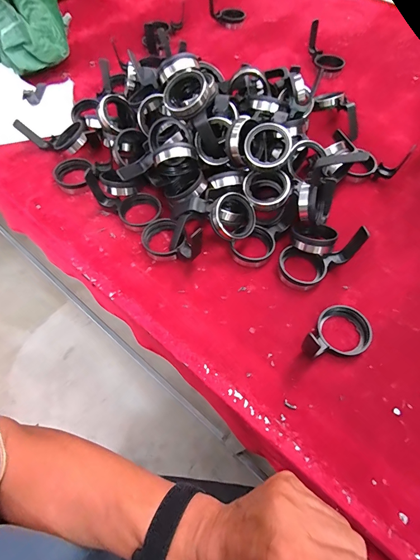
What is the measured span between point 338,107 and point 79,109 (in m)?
0.516

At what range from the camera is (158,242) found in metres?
0.525

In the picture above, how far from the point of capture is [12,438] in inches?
11.85

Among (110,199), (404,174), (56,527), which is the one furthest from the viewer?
(404,174)

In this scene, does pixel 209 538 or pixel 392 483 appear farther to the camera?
pixel 392 483

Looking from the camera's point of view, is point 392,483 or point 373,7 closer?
point 392,483

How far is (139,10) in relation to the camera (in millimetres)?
944

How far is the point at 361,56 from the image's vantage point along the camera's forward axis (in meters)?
0.839

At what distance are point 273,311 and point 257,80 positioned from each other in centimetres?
43.0

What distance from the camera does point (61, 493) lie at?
10.95 inches

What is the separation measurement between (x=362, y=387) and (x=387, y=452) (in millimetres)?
76

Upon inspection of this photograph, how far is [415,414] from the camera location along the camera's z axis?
40.8cm

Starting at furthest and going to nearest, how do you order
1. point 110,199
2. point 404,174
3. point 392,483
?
point 404,174
point 110,199
point 392,483

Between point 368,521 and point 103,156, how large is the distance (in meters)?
0.690

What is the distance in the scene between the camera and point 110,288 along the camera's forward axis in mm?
481

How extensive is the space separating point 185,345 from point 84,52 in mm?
820

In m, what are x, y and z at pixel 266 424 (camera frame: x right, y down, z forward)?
(0.069, 0.176, 0.399)

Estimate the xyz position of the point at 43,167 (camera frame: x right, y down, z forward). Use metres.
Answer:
(-0.302, -0.203, 0.593)

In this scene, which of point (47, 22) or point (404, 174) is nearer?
point (404, 174)

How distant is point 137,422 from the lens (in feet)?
3.212

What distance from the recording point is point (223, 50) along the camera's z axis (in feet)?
2.779

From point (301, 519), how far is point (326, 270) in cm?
34.1

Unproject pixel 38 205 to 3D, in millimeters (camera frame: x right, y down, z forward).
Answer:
(-291, -126, 556)
